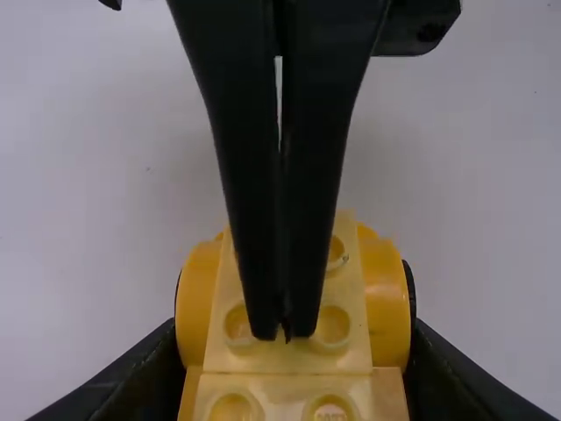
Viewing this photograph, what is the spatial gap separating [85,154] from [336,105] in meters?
0.160

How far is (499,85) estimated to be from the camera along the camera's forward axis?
0.179 m

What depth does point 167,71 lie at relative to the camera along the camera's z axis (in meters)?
0.209

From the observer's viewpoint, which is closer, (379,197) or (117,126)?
(379,197)

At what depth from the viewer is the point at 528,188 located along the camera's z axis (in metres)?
0.137

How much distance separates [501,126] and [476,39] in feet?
0.282

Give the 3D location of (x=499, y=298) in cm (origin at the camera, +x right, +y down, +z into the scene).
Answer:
(6.8, 2.7, 10.9)

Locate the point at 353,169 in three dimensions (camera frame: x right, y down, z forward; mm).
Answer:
(28, -19, 149)

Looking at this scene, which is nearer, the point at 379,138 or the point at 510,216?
the point at 510,216

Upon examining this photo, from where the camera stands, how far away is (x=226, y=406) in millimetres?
61

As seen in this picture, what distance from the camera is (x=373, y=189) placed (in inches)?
5.56

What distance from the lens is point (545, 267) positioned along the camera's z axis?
0.378 ft

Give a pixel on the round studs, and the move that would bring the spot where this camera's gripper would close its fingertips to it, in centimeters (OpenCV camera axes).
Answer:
[333,324], offset (0.9, -1.2, -2.5)

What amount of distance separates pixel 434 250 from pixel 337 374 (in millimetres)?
74

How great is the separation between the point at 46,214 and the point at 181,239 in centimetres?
6.4

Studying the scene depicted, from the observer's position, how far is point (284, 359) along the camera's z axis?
0.065m

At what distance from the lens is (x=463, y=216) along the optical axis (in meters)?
0.130

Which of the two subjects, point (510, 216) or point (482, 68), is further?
point (482, 68)
